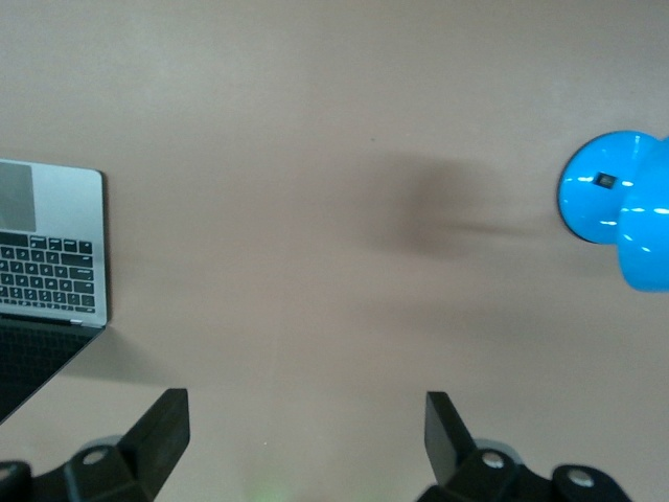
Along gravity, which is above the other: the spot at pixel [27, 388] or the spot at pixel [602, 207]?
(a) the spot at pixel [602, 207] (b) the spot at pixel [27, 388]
(b) the spot at pixel [27, 388]
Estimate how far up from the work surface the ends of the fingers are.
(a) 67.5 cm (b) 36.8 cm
(b) 36.8 cm
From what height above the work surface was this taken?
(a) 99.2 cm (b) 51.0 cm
(b) 51.0 cm
